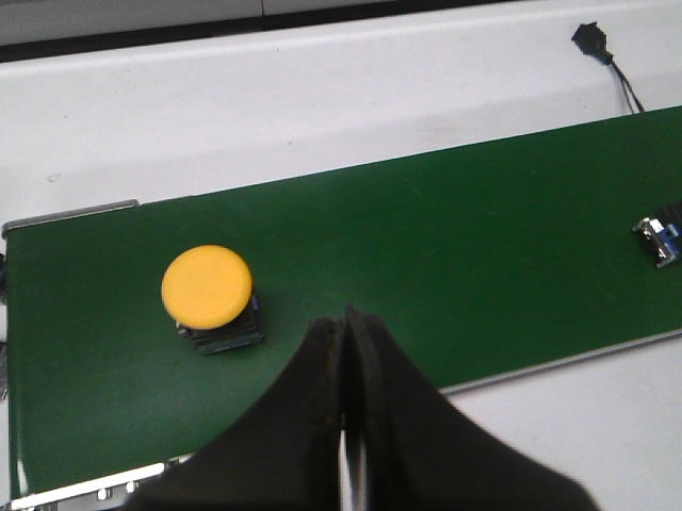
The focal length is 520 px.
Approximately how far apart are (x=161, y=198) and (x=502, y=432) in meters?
0.29

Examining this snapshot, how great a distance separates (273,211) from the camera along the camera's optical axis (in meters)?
0.32

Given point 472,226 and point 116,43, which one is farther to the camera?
point 116,43

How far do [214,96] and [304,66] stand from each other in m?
0.08

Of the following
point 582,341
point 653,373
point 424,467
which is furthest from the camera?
point 653,373

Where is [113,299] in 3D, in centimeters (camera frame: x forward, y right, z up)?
(29.7, -12.9, -3.8)

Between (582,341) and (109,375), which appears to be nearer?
(109,375)

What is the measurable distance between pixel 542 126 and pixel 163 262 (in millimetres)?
323

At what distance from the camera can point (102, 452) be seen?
10.46 inches

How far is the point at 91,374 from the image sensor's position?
0.28 m

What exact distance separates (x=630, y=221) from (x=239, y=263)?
25.1 cm

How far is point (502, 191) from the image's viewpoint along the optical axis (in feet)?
1.11

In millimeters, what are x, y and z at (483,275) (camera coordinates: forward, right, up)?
(316, 85, -26)

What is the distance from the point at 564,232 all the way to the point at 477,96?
0.17 metres

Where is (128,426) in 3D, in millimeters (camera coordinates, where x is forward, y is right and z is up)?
(271, -110, -100)

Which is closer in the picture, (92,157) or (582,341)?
(582,341)

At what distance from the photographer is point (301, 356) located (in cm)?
9.9

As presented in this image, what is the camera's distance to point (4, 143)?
40.4cm

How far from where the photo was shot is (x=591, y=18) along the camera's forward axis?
49.2 centimetres

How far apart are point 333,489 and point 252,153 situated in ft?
1.19

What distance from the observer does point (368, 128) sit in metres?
0.43

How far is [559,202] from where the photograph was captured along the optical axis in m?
0.34

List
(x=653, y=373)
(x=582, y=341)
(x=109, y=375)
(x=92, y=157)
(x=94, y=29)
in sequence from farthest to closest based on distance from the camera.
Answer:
(x=94, y=29), (x=92, y=157), (x=653, y=373), (x=582, y=341), (x=109, y=375)
